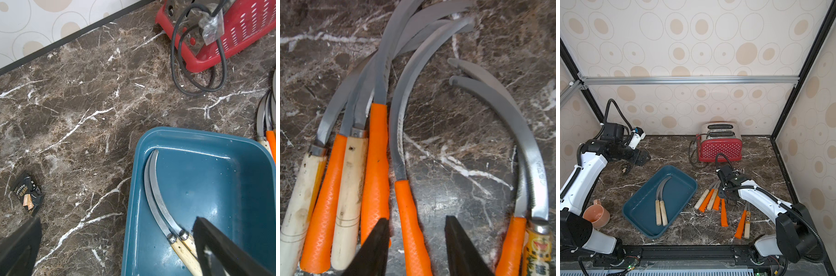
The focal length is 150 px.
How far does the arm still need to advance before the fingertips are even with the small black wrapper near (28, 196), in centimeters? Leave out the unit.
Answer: 17.0
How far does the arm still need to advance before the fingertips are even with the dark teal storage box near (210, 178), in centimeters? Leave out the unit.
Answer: 19.6
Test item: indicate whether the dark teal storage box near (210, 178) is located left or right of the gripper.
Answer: right
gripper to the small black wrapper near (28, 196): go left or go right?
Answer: left
